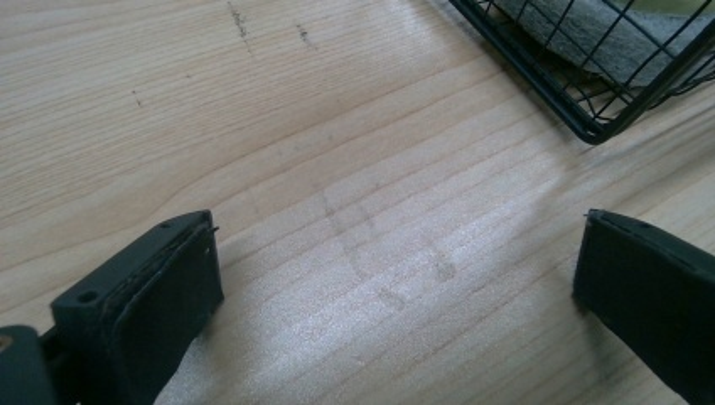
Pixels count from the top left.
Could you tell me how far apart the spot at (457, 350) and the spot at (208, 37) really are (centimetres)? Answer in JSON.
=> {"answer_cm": 14.2}
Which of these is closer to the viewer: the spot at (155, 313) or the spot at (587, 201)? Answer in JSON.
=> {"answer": "spot at (155, 313)"}
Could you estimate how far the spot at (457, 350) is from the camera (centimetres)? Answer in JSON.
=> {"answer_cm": 9.1}
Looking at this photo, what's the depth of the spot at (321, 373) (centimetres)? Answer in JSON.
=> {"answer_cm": 8.9}
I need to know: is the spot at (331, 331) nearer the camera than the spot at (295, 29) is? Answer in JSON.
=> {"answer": true}
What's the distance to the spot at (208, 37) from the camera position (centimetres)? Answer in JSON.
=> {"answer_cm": 14.3}
